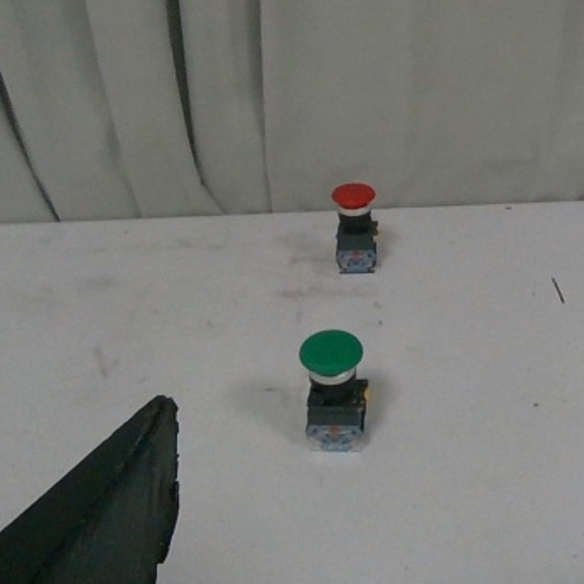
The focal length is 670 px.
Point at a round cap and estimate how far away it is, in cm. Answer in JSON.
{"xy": [329, 353], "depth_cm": 40.1}
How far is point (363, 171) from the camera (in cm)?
68.2
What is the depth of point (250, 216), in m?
0.71
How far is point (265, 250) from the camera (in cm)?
65.2
